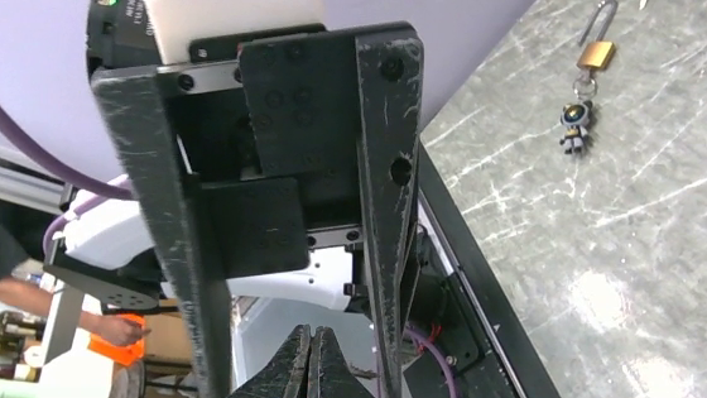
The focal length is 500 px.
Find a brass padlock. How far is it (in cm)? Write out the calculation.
Location: (596, 57)
Edge pixels: (581, 54), (612, 54)
Apparent size = 612 - 581 = 31 px
Physical size ≈ 3.1 cm
Distance from the camera = focal length × physical size / apparent size = 500 × 3.1 / 31 = 50.0 cm
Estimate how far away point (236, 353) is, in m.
1.043
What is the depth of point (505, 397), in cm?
51.9
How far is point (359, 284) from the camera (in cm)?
52.2
